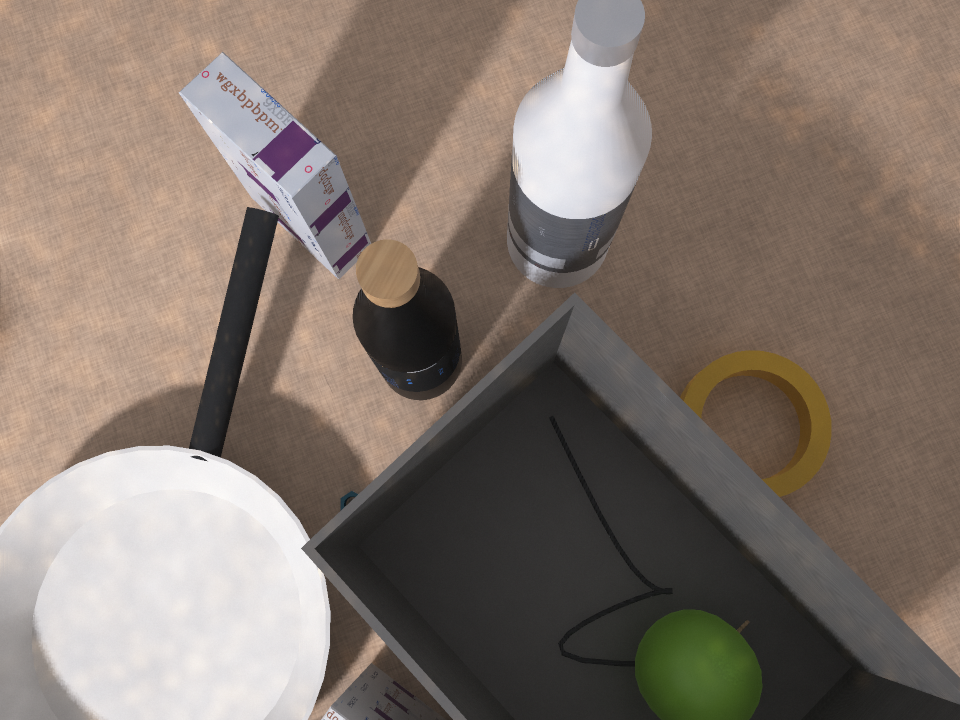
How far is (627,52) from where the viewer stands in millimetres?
401

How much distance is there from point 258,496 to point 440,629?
15.4 centimetres

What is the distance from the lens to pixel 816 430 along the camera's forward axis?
0.637 m

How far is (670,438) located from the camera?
21.93 inches

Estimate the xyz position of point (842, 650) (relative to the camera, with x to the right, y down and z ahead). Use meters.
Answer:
(0.241, 0.193, 0.613)

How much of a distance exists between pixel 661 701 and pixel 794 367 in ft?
0.804

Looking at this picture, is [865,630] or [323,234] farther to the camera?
[323,234]

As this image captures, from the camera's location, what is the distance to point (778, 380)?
25.74 inches

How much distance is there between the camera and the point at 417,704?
1.998 feet

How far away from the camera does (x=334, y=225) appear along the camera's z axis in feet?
1.968

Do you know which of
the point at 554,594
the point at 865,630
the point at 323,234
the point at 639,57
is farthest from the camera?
the point at 639,57

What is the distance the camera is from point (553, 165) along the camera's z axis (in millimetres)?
488

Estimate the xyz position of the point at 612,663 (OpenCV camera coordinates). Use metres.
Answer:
(0.090, 0.206, 0.626)

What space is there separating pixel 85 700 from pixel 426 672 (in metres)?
0.293

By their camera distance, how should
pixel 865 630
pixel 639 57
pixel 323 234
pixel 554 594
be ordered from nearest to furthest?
pixel 865 630 < pixel 323 234 < pixel 554 594 < pixel 639 57

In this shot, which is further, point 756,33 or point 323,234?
point 756,33

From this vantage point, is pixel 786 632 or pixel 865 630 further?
pixel 786 632

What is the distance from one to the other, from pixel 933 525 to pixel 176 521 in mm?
531

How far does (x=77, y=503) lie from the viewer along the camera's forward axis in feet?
2.085

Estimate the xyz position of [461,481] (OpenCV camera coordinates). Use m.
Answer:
(-0.013, 0.086, 0.654)

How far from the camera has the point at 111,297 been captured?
2.245 feet

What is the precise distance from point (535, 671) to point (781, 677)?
16.7 cm

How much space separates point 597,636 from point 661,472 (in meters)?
0.122
